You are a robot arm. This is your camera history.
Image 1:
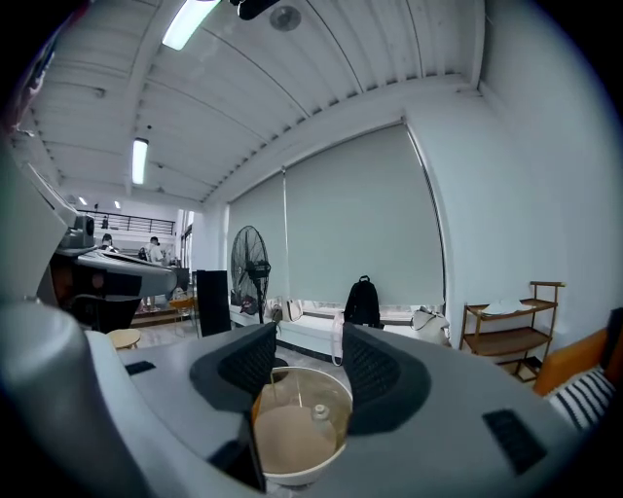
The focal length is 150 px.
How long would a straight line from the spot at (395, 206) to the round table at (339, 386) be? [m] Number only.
1.38
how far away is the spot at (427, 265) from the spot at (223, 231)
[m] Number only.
3.18
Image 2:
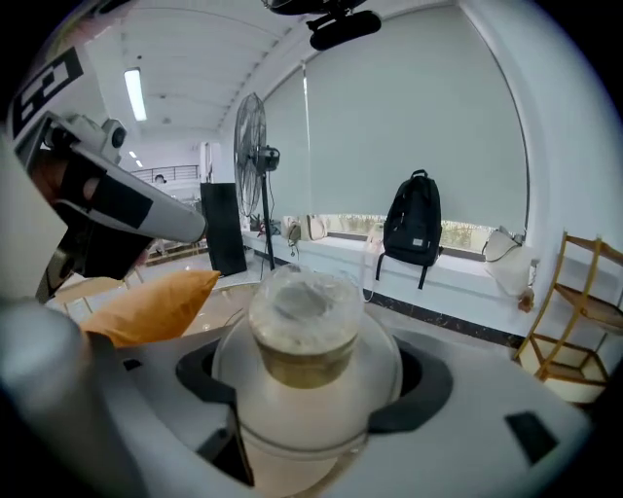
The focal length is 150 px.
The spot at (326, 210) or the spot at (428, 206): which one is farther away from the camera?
spot at (326, 210)
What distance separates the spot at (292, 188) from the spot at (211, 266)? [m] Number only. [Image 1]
2.28
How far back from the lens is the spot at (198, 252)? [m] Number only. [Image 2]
2.36
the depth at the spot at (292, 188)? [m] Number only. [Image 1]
1.84
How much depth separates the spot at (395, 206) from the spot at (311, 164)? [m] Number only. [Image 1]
0.52
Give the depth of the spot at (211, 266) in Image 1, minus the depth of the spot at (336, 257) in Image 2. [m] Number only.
1.55
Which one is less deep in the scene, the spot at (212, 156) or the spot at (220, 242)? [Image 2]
spot at (220, 242)
